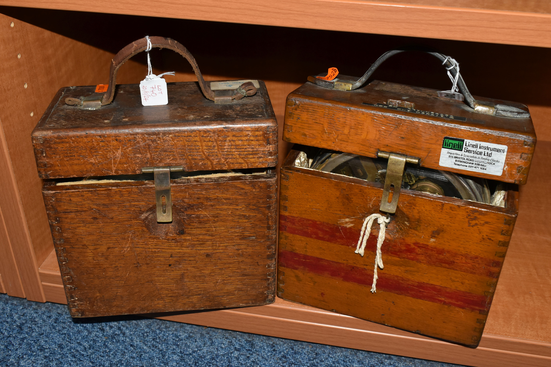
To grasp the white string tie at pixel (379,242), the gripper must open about 21 mm.
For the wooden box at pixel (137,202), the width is 223 mm.
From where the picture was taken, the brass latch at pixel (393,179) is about 583 mm away.
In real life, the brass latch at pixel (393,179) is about 48 mm long.
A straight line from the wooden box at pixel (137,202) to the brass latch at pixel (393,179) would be 210 mm long.
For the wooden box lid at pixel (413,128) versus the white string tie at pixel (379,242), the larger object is the wooden box lid.
